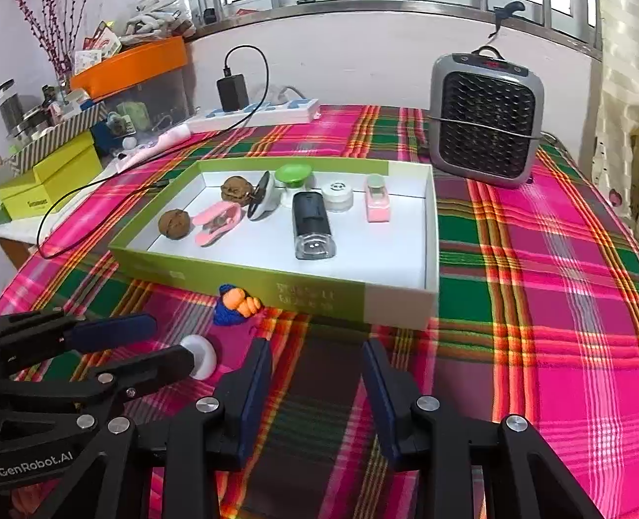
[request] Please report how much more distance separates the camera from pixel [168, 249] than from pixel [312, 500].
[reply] Pixel [168, 249] is 13.9 cm farther back.
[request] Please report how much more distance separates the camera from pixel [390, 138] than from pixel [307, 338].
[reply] Pixel [390, 138] is 21.2 cm farther back.
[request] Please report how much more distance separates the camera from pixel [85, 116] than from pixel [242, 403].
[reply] Pixel [85, 116] is 30.5 cm farther back.
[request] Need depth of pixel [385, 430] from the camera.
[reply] I'd estimate 7.4 cm.
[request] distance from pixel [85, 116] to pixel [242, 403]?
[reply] Approximately 59.0 cm.
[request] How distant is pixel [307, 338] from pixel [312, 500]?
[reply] Close to 9.2 cm.
